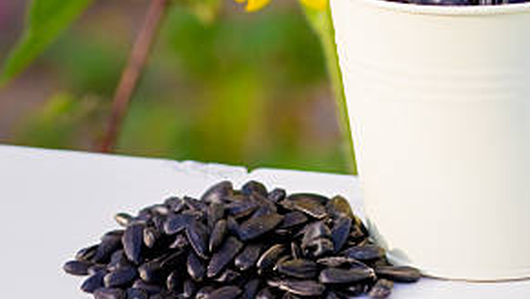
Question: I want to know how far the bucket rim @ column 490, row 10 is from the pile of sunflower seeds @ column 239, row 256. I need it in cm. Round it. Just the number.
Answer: 10

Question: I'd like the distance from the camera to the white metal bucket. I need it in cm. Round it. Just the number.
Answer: 68

